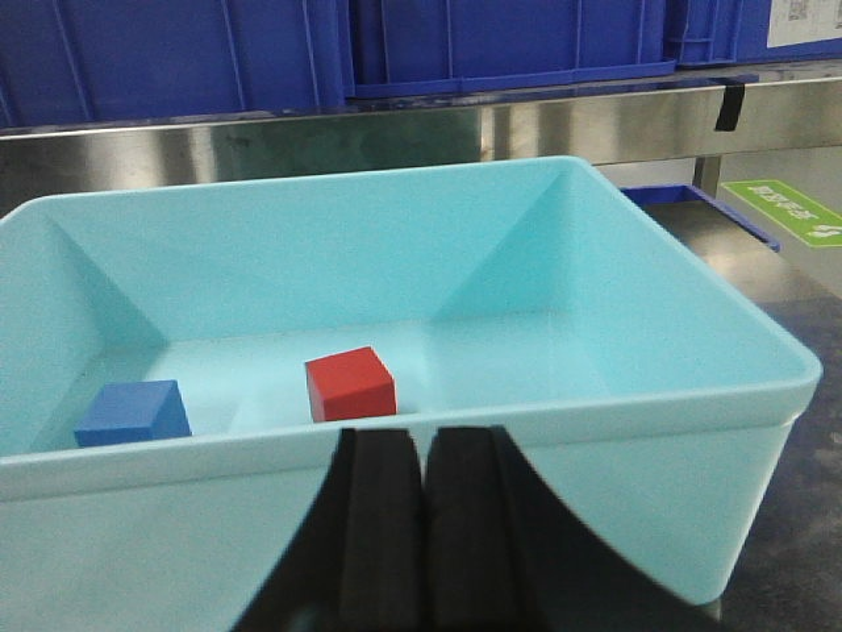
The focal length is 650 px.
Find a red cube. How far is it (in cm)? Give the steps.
Location: (349, 385)
Endpoints: (308, 389), (393, 379)
Apparent size = √((393 − 308)² + (389 − 379)²) = 86 px
True size ≈ 4.2 cm
Depth = focal length × true size ÷ apparent size = 650 × 4.2 ÷ 86 = 31.7 cm
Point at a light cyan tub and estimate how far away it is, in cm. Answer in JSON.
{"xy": [684, 395], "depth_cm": 18.9}
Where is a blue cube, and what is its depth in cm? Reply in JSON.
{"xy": [133, 414], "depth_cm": 28.8}
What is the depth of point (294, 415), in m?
0.338
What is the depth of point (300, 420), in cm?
33.4
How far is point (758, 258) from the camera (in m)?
0.485
